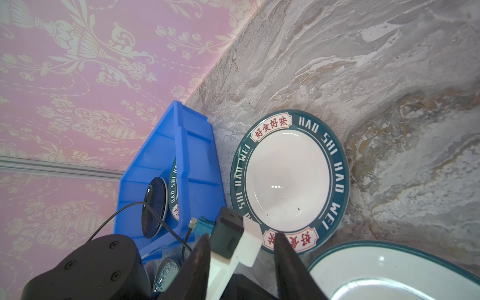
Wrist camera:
Is the gripper more to the left than the lettered plate seen at (288, 182) is? Yes or no? Yes.
I'd like the distance from the camera to the lettered plate seen at (288, 182). 235 mm.
